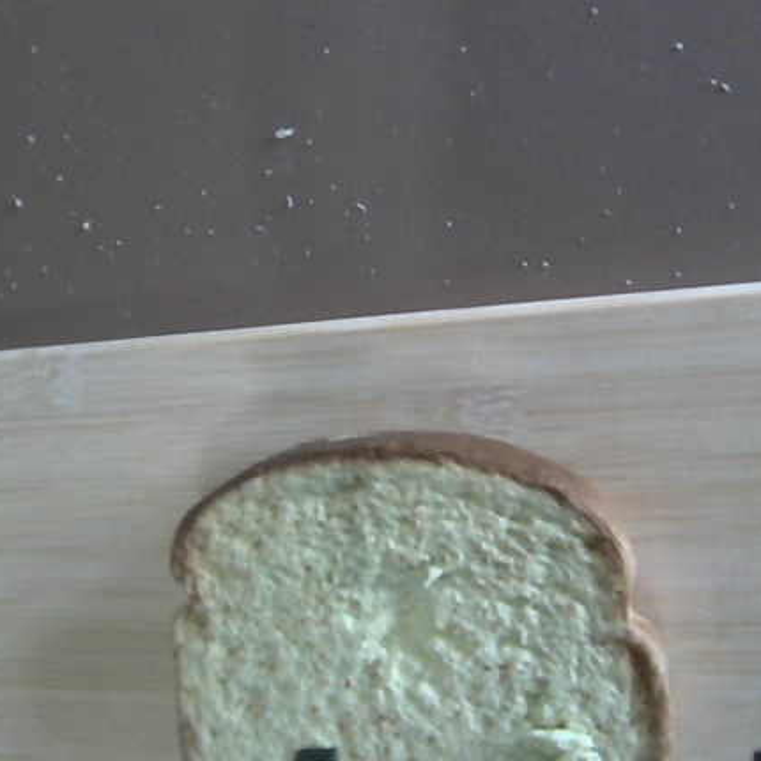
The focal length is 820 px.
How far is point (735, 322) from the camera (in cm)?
17.5
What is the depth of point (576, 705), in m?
0.17
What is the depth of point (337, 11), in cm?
19.9
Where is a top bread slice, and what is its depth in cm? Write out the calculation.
Location: (406, 597)
Opposite edges: (190, 597), (629, 597)
Span in the image = 629 - 190 = 439 px
Actual span ≈ 9.9 cm
Distance from the camera = focal length · actual span / span in the image = 820 · 9.9 / 439 = 18.5 cm
